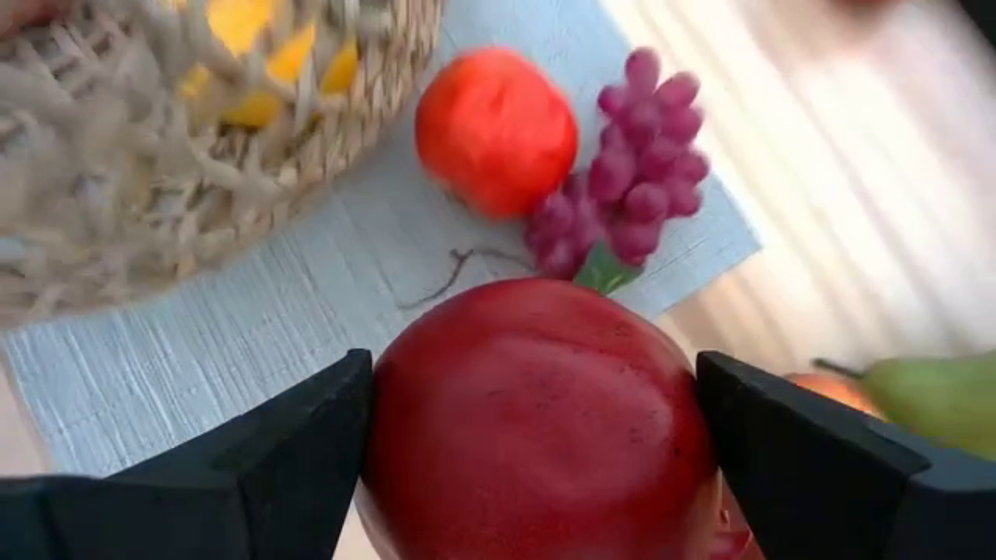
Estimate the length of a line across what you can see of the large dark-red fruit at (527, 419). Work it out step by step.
Physical size ≈ 6.3 cm
Opposite edges: (374, 419), (702, 419)
Size in the image = 702 − 374 = 328 px
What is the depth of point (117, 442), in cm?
23.3
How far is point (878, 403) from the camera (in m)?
0.245
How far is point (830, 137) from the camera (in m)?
0.294
